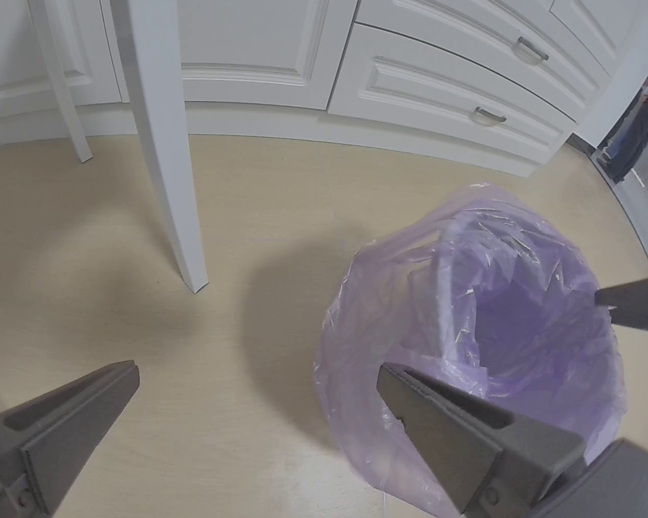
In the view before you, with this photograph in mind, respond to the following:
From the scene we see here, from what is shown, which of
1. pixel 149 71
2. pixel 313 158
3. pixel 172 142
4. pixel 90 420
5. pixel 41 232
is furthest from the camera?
pixel 313 158

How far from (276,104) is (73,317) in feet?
1.624

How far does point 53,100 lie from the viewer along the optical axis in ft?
0.921

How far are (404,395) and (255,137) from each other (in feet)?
1.813

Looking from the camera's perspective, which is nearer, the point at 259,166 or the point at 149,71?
the point at 149,71

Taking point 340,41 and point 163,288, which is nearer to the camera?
point 163,288

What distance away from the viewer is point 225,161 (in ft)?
1.505

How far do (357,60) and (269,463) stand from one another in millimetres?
610

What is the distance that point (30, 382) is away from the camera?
0.187 metres

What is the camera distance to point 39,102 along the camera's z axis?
26.5 centimetres

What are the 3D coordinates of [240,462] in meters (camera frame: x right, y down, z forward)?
(-0.081, 0.234, 0.252)

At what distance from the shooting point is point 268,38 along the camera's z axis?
335mm

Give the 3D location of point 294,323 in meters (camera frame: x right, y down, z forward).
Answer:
(-0.037, 0.087, 0.354)

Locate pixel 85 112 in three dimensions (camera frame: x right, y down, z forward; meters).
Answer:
(-0.458, -0.292, 0.336)

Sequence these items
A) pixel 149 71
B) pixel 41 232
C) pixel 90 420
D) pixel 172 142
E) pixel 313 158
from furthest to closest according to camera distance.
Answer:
pixel 313 158 > pixel 41 232 > pixel 172 142 > pixel 149 71 > pixel 90 420

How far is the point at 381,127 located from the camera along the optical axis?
1.825ft

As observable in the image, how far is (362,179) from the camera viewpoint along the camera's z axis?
0.543 metres

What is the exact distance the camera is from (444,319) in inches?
5.26

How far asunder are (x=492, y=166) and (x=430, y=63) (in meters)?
0.449

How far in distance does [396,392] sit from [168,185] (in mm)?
179

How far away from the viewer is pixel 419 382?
0.084m

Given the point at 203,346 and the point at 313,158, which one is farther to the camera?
the point at 313,158

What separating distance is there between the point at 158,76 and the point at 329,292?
0.340 metres
